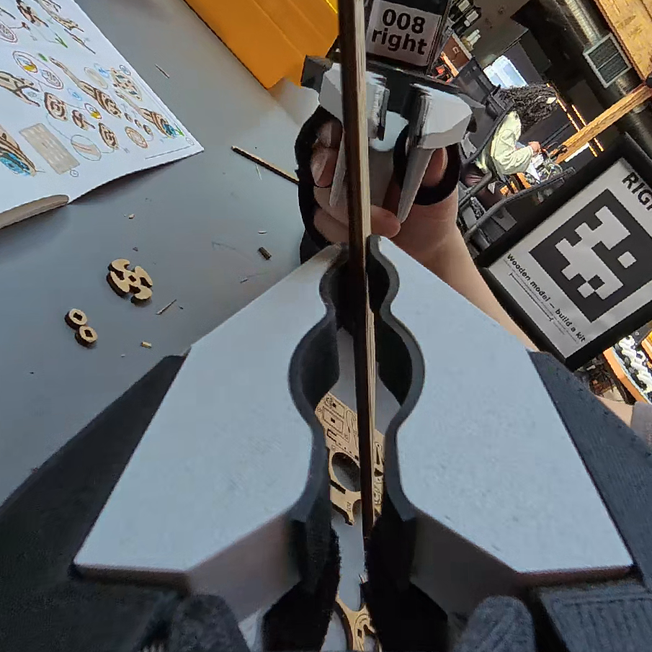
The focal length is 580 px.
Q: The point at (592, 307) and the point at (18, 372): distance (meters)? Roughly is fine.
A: 0.87 meters
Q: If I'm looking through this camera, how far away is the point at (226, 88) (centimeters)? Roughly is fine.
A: 49 centimeters
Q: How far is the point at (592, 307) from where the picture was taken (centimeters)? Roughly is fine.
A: 89 centimeters
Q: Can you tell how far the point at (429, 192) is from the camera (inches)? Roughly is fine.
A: 12 inches
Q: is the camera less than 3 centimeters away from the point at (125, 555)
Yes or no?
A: no
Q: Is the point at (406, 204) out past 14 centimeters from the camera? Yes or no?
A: yes
